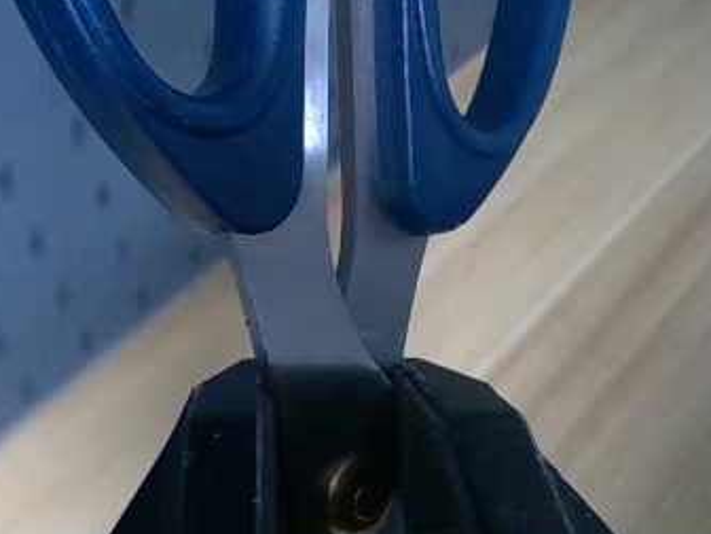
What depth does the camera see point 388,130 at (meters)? about 0.09 meters
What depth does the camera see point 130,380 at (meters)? about 0.27 meters
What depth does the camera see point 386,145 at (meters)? about 0.09 meters
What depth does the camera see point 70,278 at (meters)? about 0.27 meters
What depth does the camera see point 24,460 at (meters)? about 0.26 meters
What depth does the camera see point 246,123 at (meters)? about 0.08 meters
